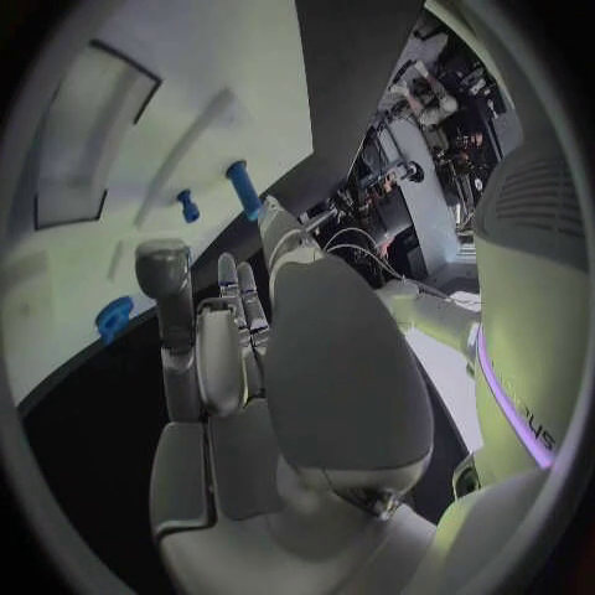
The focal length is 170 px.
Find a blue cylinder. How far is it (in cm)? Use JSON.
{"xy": [236, 172], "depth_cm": 12.6}
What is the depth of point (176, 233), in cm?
15.2
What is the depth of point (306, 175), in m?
0.287
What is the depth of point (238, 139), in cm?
10.6
